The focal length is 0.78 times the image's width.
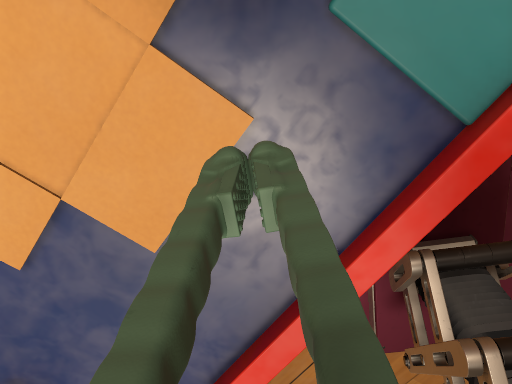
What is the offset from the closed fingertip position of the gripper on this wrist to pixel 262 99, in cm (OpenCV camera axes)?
(0.7, -6.1, 13.0)

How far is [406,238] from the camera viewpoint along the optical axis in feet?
1.063

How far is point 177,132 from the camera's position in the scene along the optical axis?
1.014ft

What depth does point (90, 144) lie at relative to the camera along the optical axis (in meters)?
0.317

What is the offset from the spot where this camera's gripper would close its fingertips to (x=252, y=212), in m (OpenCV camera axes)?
(-0.001, 0.026, 0.171)

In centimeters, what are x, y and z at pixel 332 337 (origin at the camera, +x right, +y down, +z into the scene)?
(1.4, 2.7, 7.5)

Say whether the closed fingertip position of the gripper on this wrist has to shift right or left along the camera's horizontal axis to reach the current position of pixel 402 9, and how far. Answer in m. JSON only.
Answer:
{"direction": "right", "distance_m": 0.099}

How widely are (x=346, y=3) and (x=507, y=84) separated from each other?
130 mm

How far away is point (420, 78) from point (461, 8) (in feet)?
0.161

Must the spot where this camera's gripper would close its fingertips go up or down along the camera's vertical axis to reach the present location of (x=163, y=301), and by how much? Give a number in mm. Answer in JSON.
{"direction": "down", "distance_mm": 33}

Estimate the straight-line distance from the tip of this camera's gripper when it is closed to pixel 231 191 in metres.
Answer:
0.037

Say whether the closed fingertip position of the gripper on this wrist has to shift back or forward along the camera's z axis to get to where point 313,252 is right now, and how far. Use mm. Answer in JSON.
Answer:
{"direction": "back", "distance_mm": 73}

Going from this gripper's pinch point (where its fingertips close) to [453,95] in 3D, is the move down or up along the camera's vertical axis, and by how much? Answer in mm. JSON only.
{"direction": "up", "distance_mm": 62}

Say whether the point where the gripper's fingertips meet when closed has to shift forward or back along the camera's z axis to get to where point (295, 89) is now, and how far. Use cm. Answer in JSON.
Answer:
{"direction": "forward", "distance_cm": 12.6}

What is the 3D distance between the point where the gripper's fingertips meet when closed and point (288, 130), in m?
0.148

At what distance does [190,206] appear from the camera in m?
0.137

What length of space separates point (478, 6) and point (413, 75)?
0.057 metres

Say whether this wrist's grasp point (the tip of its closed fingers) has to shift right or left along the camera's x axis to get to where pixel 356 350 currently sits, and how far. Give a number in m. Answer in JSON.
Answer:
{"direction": "right", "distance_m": 0.020}

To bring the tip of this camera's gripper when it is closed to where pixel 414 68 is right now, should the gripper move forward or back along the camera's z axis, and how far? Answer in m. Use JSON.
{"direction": "forward", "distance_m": 0.110}

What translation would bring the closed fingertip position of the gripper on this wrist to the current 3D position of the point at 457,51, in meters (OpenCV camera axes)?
(0.141, -0.089, 0.105)
